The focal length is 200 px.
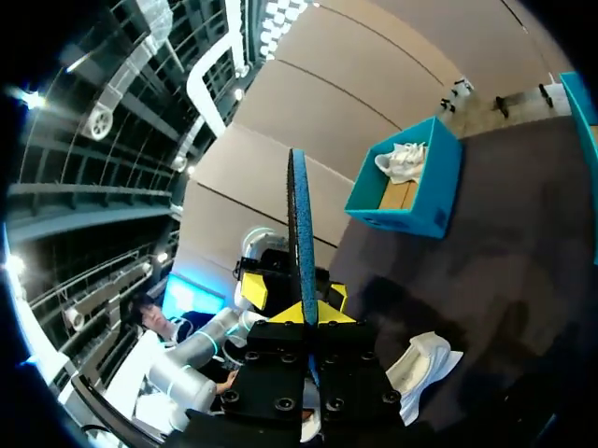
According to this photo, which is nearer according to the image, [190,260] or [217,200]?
[217,200]

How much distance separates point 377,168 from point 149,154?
18.391 feet

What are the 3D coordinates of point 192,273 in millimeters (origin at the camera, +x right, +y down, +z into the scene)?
(-1263, 467, 1762)

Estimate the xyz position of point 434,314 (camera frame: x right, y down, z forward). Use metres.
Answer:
(0.272, 0.189, 0.348)

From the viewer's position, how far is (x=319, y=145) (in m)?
1.814

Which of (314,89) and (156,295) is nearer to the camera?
(314,89)

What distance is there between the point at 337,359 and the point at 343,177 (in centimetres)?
202.5

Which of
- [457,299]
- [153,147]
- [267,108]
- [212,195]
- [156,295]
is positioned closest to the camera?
[457,299]

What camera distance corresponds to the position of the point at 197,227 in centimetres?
161.1

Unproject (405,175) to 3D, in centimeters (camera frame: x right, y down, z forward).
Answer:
(31.4, -18.0, 58.8)

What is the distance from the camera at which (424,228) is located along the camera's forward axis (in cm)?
42.3

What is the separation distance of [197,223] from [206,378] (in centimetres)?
154.7

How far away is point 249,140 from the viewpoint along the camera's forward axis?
1.668m

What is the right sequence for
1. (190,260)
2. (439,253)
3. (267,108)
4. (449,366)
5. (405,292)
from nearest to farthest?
(449,366), (439,253), (405,292), (267,108), (190,260)

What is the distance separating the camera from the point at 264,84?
1482mm

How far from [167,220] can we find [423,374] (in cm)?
709.1

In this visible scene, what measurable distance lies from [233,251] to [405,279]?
5.276ft

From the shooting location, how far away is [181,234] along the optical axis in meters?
1.654

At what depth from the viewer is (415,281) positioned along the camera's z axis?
44.7cm

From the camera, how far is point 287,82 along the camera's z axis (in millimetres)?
1492

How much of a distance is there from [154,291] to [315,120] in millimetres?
6094

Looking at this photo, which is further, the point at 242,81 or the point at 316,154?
the point at 242,81

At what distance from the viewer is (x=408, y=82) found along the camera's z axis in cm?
142.0
